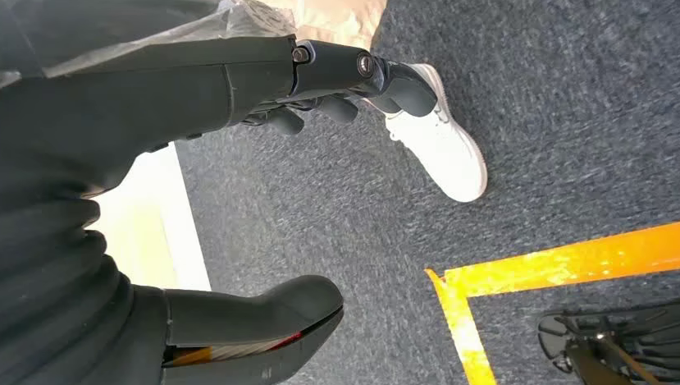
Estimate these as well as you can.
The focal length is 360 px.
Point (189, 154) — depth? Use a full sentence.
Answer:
The z-distance from the camera to point (189, 154) is 53.5 in.
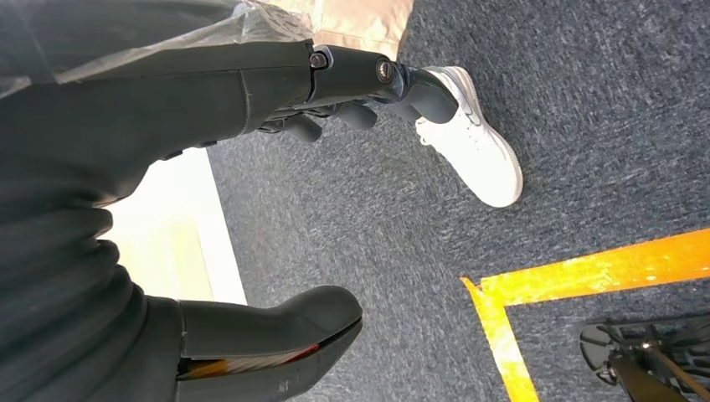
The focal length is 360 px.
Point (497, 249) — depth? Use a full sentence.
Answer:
The z-distance from the camera to point (497, 249) is 26.0 in.
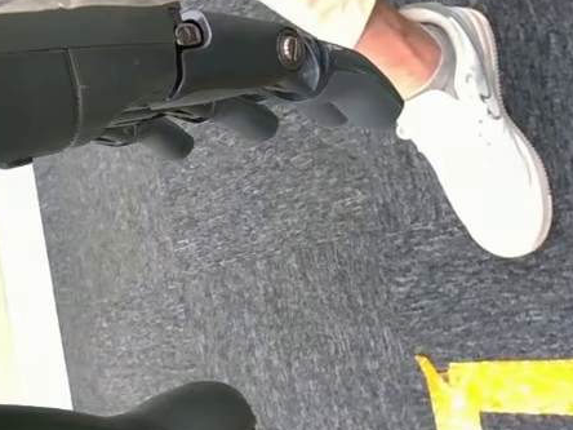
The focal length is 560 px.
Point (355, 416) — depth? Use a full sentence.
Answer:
The z-distance from the camera to point (355, 416) is 30.5 in.
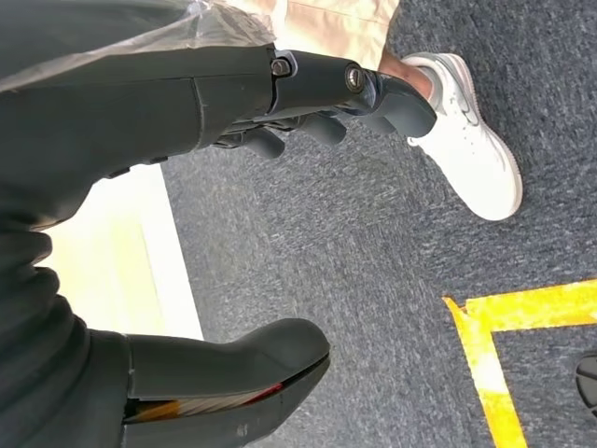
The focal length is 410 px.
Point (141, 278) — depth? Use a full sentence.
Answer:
The z-distance from the camera to point (141, 278) is 55.4 in.
